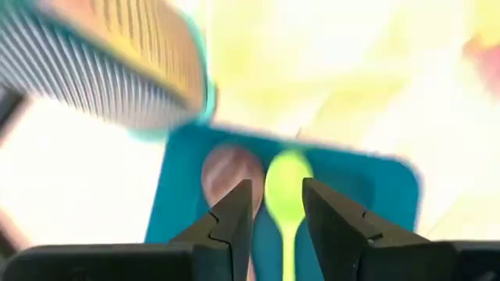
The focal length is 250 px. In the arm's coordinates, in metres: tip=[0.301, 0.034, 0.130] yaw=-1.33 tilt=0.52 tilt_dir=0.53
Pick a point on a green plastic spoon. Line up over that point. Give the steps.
Green plastic spoon: pixel (287, 183)
Where the gripper would land: (285, 183)
Offset right in the picture: about 0.002 m
Offset up in the picture: about 0.000 m
Picture right, in the arm's axes = (cos(yaw), sin(yaw)) = (cos(-1.33), sin(-1.33)) = (0.238, -0.971)
Picture up, in the arm's axes = (-sin(yaw), cos(yaw)) = (0.971, 0.238)
Move = offset right * picture right + offset up * picture up = 0.002 * (0.238, -0.971) + 0.000 * (0.971, 0.238) = (0.000, -0.002) m
New position = tip + move = (0.301, 0.034) + (0.000, -0.002) = (0.301, 0.032) m
Distance to move = sqrt(0.000^2 + (-0.002)^2) = 0.002 m
Lined up before moving (within 0.02 m)? 0.002 < 0.02, so yes
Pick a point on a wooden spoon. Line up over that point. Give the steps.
Wooden spoon: pixel (228, 173)
Where the gripper would land: (285, 183)
Offset right in the picture: about -0.052 m
Offset up in the picture: about 0.009 m
Picture right, in the arm's axes = (cos(yaw), sin(yaw)) = (cos(-1.33), sin(-1.33)) = (0.238, -0.971)
Picture up, in the arm's axes = (-sin(yaw), cos(yaw)) = (0.971, 0.238)
Move = offset right * picture right + offset up * picture up = -0.052 * (0.238, -0.971) + 0.009 * (0.971, 0.238) = (-0.004, 0.053) m
New position = tip + move = (0.301, 0.034) + (-0.004, 0.053) = (0.297, 0.087) m
Distance to move = sqrt((-0.004)^2 + 0.053^2) = 0.053 m
Lined up before moving (within 0.02 m)? 0.053 >= 0.02, so no
